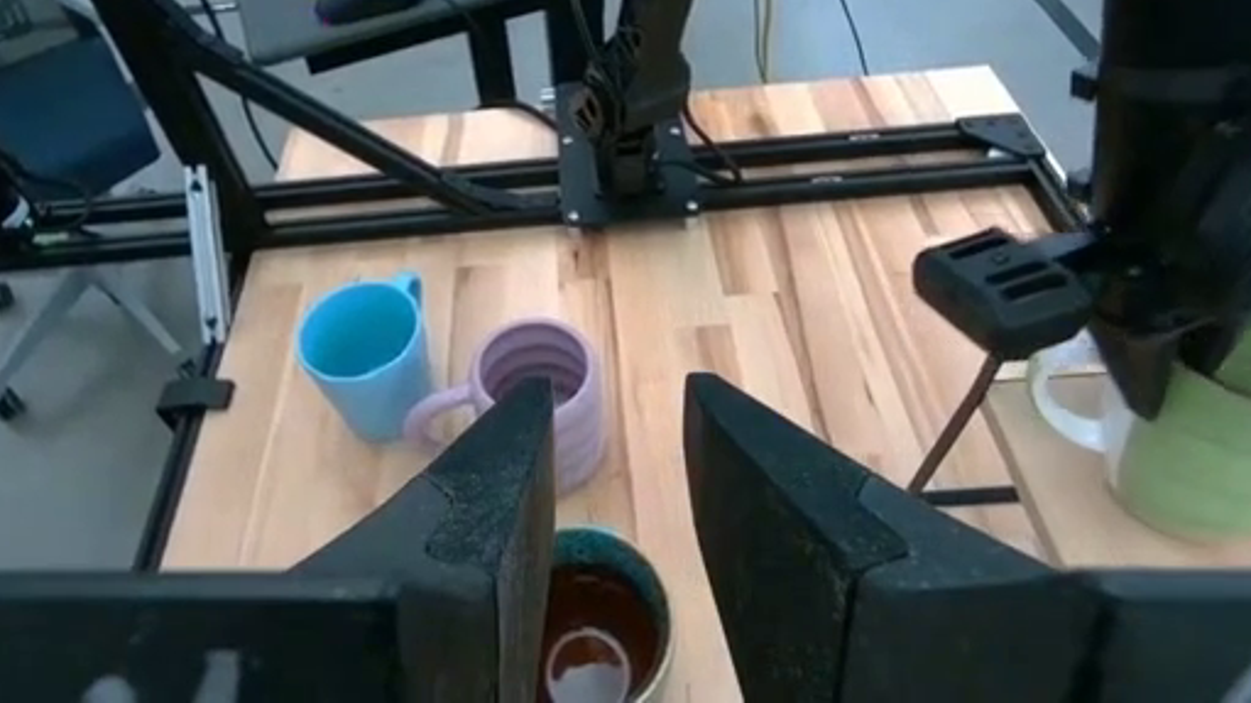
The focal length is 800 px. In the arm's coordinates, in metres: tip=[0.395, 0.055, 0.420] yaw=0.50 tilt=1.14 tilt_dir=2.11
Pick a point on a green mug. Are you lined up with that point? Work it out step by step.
Green mug: pixel (1220, 444)
Going straight down, the gripper lands: below the image
Gap right in the image: about 0.232 m
Gap up in the image: about 0.102 m
Image right, in the arm's axes = (cos(yaw), sin(yaw)) = (cos(0.50), sin(0.50)) = (0.878, 0.479)
Image up, in the arm's axes = (-sin(yaw), cos(yaw)) = (-0.479, 0.878)
Move = gap right * image right + gap up * image up = 0.232 * (0.878, 0.479) + 0.102 * (-0.479, 0.878) = (0.155, 0.201) m
Target = tip + move = (0.395, 0.055) + (0.155, 0.201) = (0.550, 0.256) m
Distance to move = sqrt(0.155^2 + 0.201^2) = 0.254 m
Lined up (within 0.02 m)? 0.254 >= 0.02, so no
